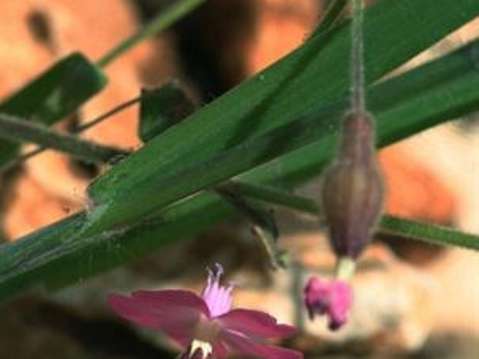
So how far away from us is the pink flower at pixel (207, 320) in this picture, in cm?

20.1

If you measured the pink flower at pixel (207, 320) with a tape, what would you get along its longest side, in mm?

17

